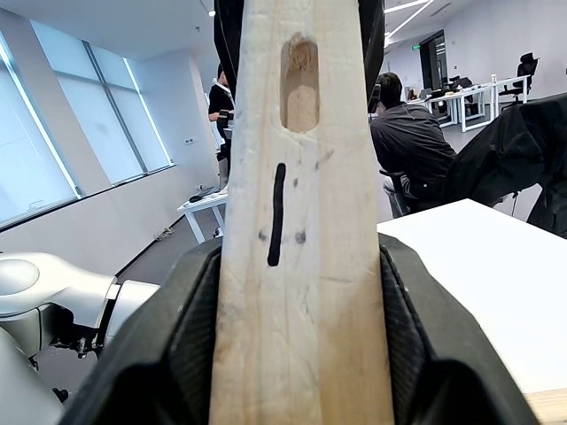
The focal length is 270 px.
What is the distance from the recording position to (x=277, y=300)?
6.9 centimetres

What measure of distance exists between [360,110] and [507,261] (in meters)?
0.609

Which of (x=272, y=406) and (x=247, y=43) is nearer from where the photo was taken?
(x=272, y=406)

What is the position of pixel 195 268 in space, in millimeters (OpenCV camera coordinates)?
(-26, 11, 69)

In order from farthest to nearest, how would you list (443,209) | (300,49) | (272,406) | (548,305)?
1. (443,209)
2. (548,305)
3. (300,49)
4. (272,406)

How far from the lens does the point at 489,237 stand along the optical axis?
0.619m

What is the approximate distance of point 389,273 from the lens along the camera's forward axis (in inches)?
2.66

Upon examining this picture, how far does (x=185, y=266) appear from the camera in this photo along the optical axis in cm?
7.1

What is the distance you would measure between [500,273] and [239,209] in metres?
0.597

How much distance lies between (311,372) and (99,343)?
0.313 metres

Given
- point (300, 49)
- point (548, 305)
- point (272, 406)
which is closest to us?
point (272, 406)

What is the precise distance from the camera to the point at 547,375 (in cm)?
31.9

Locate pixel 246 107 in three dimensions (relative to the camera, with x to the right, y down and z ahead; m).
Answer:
(-0.014, -0.035, 0.080)

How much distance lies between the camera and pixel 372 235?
72mm

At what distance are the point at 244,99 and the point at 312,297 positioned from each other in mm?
61

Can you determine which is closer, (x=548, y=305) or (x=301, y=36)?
(x=301, y=36)

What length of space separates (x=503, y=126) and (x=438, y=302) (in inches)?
46.64

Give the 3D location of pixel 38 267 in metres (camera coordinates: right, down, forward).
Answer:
(-0.261, 0.044, 0.273)

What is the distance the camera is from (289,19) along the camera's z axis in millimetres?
85

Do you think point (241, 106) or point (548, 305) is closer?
point (241, 106)

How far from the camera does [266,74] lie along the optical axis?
0.082m

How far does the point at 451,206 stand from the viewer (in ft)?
2.676

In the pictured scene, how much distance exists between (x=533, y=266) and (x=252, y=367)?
62.6cm
